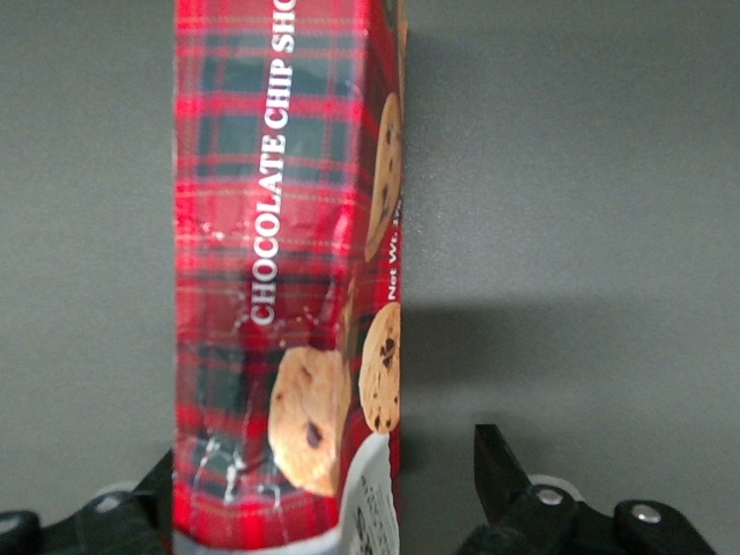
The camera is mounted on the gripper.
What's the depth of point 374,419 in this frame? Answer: roughly 151 mm
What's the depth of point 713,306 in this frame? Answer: roughly 166 mm
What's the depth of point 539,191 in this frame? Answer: roughly 169 mm
